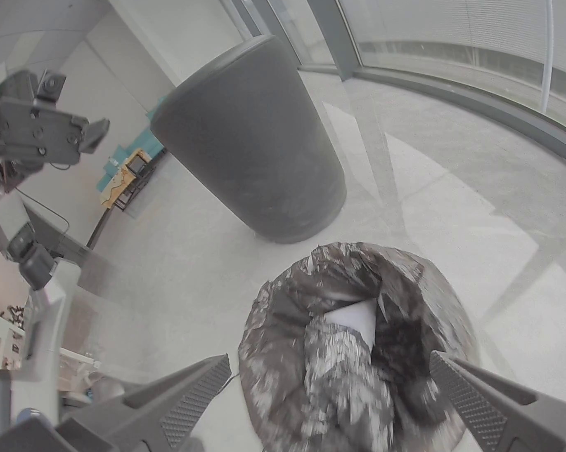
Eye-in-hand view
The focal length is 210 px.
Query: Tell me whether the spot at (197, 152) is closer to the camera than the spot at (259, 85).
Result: No
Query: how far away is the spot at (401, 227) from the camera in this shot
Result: 42.3 centimeters
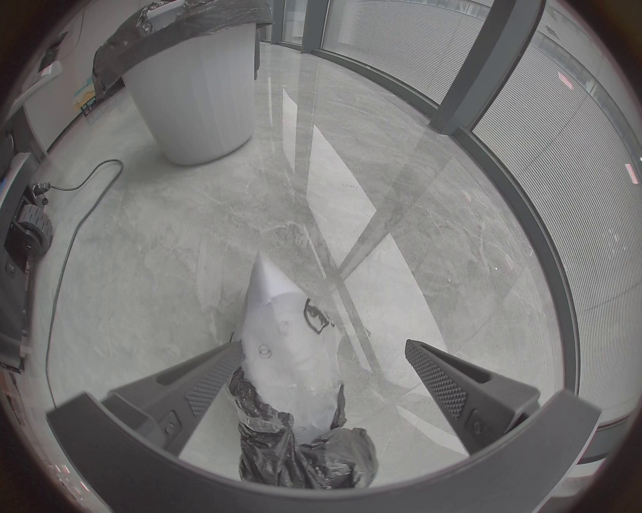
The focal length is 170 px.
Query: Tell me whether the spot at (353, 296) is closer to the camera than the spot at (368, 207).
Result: Yes
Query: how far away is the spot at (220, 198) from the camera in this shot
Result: 22.2 centimeters
